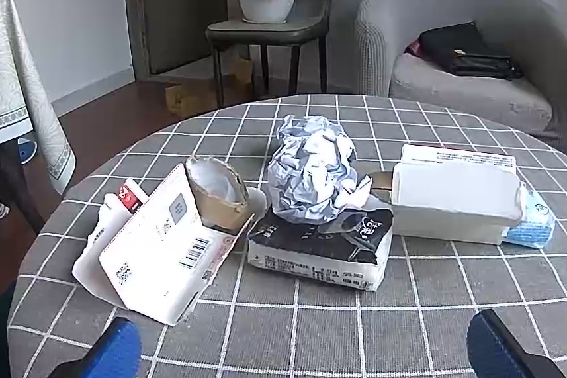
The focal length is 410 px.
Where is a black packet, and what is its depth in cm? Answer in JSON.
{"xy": [324, 249], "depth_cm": 20.9}
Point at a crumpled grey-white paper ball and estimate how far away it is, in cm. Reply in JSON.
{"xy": [314, 175], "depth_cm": 21.3}
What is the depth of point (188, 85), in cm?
188.0
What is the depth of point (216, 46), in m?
1.496
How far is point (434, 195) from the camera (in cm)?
20.7
